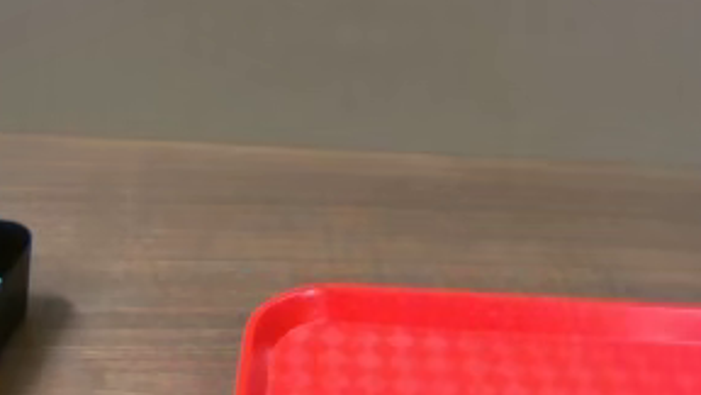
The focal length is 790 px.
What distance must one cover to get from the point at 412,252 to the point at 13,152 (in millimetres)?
302

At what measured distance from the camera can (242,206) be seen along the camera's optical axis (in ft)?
1.718

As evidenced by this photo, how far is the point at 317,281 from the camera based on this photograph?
0.449m

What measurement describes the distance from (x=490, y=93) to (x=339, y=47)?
0.120 meters

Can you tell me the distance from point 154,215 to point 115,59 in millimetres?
146

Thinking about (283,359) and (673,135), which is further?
(673,135)

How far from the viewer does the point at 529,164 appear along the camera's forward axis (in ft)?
2.044

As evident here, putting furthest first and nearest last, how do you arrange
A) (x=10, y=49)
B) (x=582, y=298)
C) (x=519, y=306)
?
(x=10, y=49) → (x=582, y=298) → (x=519, y=306)

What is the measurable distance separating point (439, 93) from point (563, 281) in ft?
0.636

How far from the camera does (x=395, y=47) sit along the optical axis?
0.587m

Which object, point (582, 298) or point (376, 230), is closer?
point (582, 298)

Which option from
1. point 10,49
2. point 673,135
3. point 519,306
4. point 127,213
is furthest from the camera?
point 673,135

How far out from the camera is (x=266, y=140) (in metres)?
0.616

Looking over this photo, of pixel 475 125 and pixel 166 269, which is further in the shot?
pixel 475 125

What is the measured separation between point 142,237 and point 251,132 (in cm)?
16.2

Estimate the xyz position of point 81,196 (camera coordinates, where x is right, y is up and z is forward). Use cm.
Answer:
(-17.8, 0.1, 51.6)

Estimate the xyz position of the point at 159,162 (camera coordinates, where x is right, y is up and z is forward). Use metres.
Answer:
(-0.139, 0.025, 0.571)

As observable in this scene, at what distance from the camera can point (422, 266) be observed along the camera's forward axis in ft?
1.551

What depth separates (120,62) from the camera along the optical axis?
1.905 feet

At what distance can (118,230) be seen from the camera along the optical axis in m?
0.481

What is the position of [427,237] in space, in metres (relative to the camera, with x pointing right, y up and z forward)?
(0.048, -0.026, 0.507)

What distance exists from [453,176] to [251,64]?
170 mm

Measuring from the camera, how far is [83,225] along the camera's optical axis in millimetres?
483
